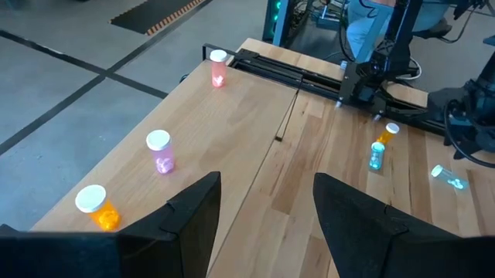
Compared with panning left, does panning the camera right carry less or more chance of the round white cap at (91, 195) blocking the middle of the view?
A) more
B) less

B)

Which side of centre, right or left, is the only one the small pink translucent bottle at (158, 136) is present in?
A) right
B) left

B)

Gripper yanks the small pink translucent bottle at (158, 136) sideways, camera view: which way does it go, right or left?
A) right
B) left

A)

